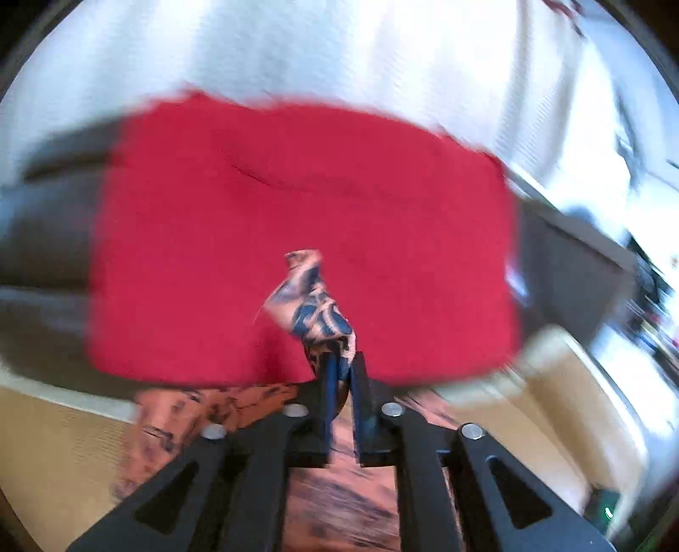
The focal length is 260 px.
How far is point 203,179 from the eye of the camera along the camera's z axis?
11.52 inches

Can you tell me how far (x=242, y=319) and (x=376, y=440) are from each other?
26.9 cm

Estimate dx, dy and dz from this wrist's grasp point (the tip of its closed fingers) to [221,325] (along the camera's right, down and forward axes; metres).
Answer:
(-0.144, 0.009, 0.170)

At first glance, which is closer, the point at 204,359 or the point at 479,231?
the point at 204,359

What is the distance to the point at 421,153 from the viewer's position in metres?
0.378

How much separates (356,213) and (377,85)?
0.398 metres

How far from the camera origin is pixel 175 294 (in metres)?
0.284

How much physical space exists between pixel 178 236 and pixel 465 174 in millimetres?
477

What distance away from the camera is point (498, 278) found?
1.398ft

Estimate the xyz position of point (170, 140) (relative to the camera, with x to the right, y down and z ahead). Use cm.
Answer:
(-24.3, -21.7, 27.7)

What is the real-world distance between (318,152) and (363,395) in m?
0.337

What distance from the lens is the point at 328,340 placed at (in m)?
0.117

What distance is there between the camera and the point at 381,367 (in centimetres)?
35.0

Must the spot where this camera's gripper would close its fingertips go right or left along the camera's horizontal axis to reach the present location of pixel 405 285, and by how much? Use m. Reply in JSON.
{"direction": "right", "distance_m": 0.096}

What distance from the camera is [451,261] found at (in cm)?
38.6

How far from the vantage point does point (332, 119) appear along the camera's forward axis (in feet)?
1.133

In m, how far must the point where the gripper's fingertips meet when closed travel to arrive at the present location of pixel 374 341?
0.226

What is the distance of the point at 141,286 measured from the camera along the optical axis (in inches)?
10.58

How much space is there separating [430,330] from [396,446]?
0.325 m

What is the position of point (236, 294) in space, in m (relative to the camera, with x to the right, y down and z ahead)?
(-0.125, 0.005, 0.307)

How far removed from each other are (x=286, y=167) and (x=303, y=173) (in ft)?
0.082

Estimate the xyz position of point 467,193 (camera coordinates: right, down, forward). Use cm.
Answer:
(23.2, -17.2, 40.6)

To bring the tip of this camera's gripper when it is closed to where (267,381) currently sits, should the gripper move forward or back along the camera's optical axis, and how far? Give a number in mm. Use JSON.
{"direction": "forward", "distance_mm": 179}
